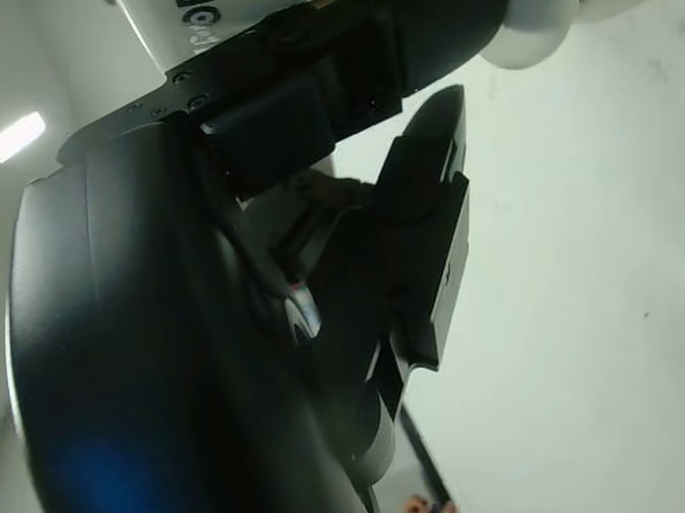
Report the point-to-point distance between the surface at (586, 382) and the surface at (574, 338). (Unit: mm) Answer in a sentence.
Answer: They're about 20 mm apart.
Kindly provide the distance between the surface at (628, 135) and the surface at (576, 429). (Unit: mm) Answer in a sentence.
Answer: It comes to 145 mm.
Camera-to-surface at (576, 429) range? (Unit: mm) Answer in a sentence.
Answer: It's 200 mm away.
